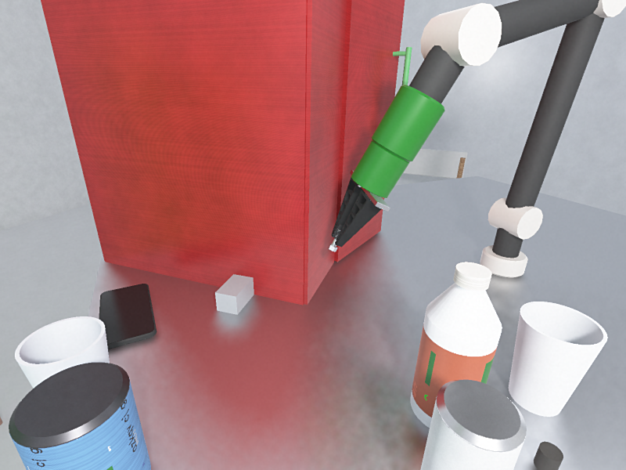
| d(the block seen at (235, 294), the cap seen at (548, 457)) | 0.405 metres. |
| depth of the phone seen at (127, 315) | 0.504 metres. |
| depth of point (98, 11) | 0.480 metres. |
